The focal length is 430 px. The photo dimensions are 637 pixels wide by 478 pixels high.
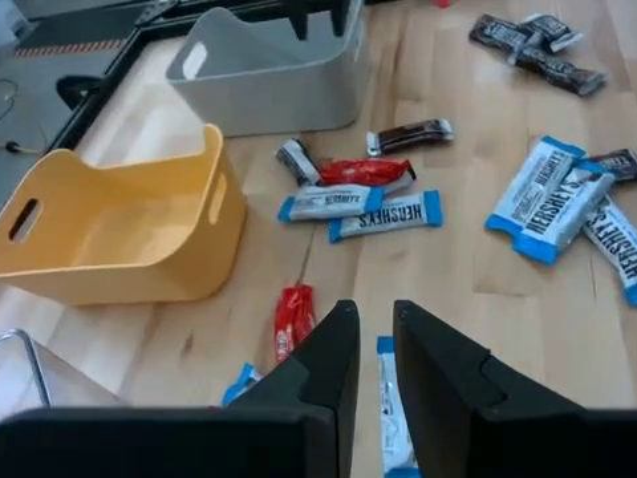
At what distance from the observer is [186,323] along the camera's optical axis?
0.356 metres

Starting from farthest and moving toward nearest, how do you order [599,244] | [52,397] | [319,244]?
[319,244], [599,244], [52,397]

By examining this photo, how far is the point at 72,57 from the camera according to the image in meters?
2.803

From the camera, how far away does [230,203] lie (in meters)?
0.364

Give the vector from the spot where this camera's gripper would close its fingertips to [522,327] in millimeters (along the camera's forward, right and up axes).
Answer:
(166, 119, -38)

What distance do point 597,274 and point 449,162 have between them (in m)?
0.149

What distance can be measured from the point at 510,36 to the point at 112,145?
475 mm

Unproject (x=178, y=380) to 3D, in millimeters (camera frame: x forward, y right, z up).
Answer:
(328, -106, -107)

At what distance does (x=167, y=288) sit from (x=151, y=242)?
10.1 centimetres

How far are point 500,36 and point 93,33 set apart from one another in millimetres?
3229

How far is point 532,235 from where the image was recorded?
0.296 metres

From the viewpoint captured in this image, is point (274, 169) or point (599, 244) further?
point (274, 169)

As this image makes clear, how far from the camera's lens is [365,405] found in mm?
277

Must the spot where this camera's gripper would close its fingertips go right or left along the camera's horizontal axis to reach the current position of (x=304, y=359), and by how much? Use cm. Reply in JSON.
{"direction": "left", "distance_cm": 1.7}

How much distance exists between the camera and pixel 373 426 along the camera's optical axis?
268 millimetres

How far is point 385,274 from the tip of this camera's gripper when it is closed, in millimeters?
222

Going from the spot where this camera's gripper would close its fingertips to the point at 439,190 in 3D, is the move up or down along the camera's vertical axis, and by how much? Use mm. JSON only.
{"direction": "up", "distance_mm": 61}

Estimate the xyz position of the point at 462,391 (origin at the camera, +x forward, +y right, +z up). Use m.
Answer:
(0.062, 0.021, -0.022)

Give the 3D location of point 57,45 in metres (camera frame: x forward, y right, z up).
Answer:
(2.980, -1.769, 1.311)

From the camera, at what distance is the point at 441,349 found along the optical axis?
76 millimetres

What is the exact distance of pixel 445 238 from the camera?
1.083ft

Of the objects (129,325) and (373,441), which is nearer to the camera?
(373,441)

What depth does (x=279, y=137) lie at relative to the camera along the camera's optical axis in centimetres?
46.0

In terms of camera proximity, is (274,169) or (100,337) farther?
(274,169)

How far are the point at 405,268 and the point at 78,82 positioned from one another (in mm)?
542

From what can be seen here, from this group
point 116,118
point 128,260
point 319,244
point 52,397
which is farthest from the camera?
point 116,118

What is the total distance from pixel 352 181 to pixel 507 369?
31.1 cm
